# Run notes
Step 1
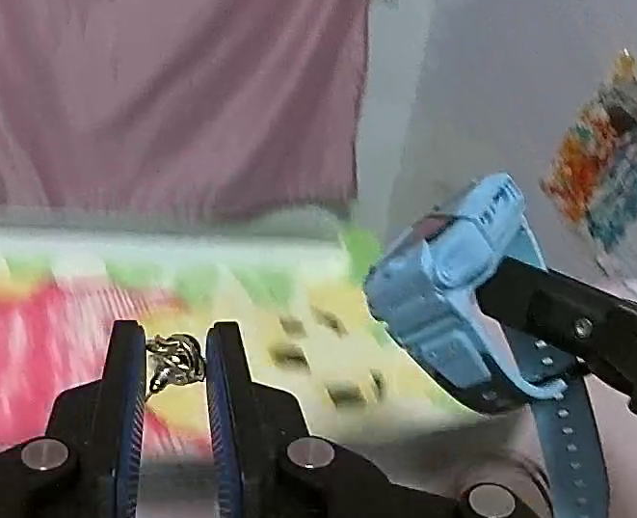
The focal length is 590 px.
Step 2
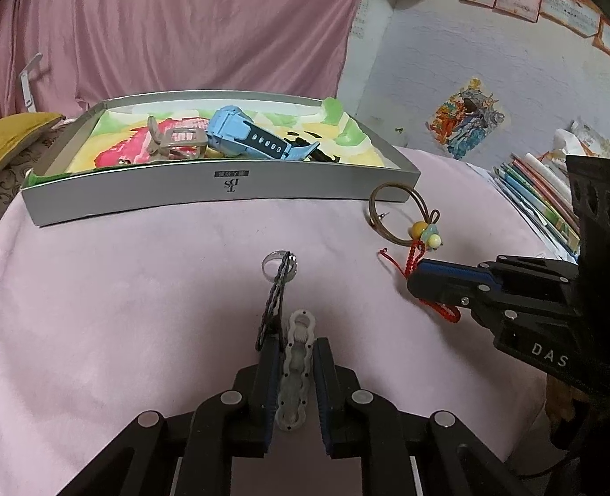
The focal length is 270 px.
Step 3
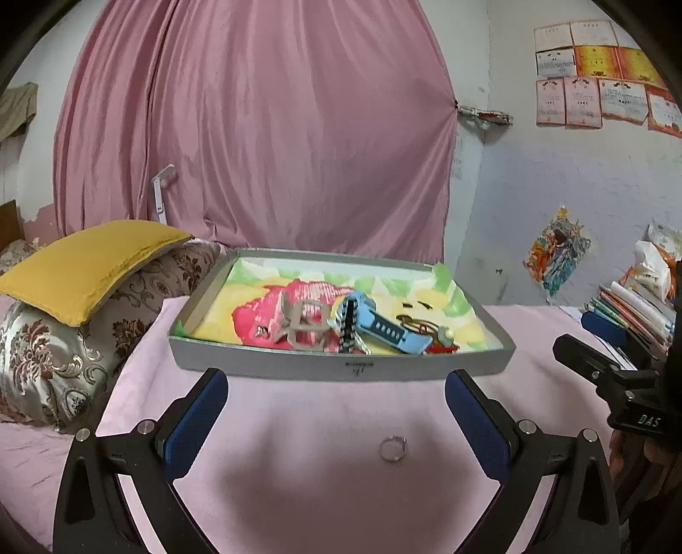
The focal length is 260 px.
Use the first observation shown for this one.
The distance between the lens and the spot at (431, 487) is 279 mm.
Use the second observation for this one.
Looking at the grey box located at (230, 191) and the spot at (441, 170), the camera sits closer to the grey box located at (230, 191).
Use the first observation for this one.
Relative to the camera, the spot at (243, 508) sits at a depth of 72 mm.
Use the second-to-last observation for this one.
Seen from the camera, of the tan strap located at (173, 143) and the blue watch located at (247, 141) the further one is the blue watch.
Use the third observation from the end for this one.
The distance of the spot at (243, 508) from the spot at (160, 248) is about 376 mm.
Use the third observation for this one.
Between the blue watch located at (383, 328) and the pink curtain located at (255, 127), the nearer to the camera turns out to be the blue watch.
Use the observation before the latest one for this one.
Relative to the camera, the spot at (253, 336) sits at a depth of 125 mm.
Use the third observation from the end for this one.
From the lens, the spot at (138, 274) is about 403 mm away.
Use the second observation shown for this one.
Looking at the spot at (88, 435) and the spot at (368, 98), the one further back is the spot at (368, 98).
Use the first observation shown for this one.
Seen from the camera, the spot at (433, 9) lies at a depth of 1505 mm.
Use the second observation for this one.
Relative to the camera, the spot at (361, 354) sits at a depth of 133 mm.
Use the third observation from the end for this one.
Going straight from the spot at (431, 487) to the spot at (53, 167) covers 1199 mm.
